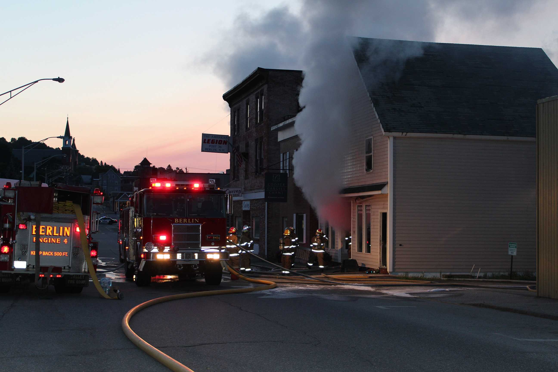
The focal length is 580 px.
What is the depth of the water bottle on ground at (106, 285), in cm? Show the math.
Edge pixels: (107, 277), (107, 294)
True span ≈ 36.8 cm
Span in the image = 294 - 277 = 17 px
Depth = focal length * true span / span in the image = 580 * 36.8 / 17 = 1255.5 cm
